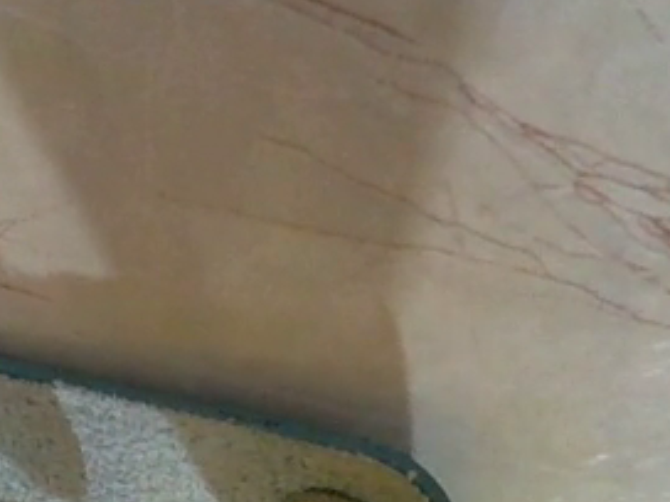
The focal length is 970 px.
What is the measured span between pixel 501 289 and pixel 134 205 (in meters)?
0.03

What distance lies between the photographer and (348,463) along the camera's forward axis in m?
0.09

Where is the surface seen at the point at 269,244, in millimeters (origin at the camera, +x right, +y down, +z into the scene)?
(-5, -1, 77)

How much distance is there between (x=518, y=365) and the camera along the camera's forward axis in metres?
0.08

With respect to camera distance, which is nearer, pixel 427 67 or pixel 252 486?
pixel 427 67

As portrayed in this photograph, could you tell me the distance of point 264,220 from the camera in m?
0.07

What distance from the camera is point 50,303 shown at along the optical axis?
0.08m

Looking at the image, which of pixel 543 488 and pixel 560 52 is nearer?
pixel 560 52

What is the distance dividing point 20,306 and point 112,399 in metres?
0.01

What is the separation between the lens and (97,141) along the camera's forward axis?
7.3cm

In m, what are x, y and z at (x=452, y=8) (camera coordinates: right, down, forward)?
(0.008, -0.016, 0.065)

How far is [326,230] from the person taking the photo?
75mm

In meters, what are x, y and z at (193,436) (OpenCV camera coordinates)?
(-0.013, 0.017, 0.086)

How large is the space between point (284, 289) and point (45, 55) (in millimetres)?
26

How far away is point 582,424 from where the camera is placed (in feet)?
0.27

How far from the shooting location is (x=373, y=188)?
7.3cm

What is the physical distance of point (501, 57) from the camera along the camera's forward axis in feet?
0.22

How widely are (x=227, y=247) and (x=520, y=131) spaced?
0.079 ft

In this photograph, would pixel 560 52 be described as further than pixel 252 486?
No
